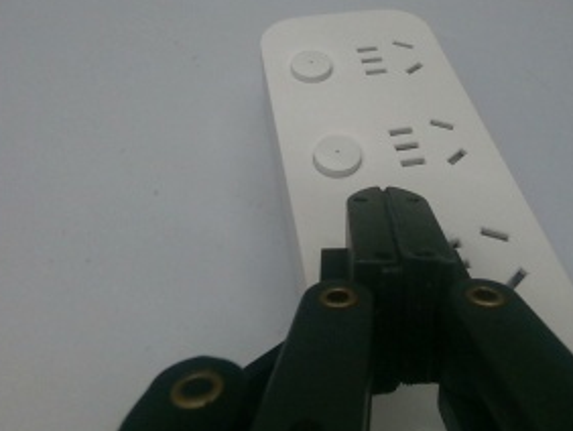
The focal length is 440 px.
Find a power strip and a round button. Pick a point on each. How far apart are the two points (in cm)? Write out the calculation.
Power strip: at (374, 116), depth ~ 14.3 cm
Round button: at (336, 151), depth ~ 13.2 cm
Difference in the image plane ~ 1.7 cm
Depth difference = 14.3 - 13.2 = 1.1 cm
Straight-line distance = sqrt(difference in the image plane**2 + depth difference**2) = sqrt(1.7**2 + 1.1**2) = 2.0 cm
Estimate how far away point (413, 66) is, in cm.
15.8
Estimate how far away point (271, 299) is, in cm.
13.9
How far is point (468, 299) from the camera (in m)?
0.066
